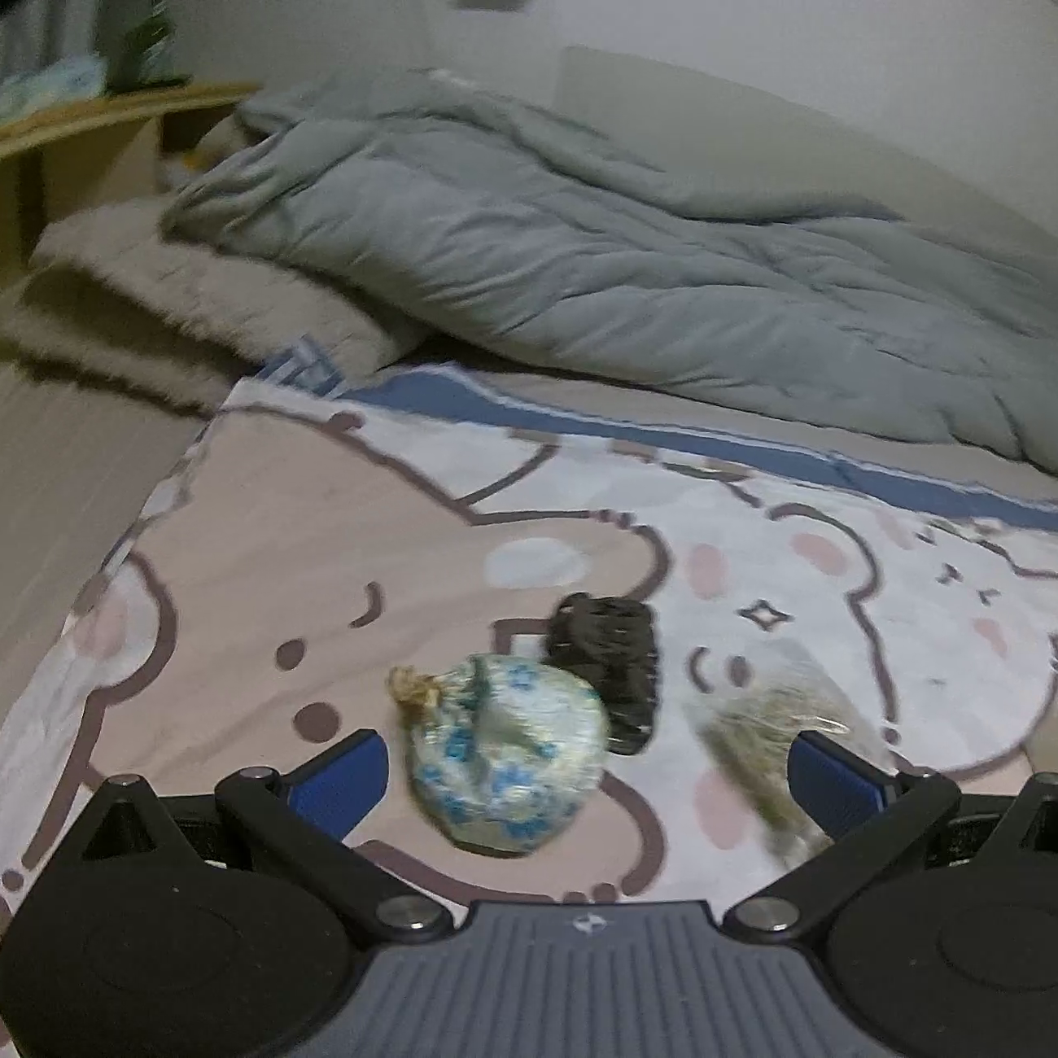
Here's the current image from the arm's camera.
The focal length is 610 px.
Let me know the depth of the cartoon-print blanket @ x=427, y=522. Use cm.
roughly 40.3 cm
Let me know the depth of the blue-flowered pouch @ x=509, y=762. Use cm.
roughly 25.7 cm
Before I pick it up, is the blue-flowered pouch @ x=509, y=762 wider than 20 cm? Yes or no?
no
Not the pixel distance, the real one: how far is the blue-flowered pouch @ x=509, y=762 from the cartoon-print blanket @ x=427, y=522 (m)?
roughly 0.205 m
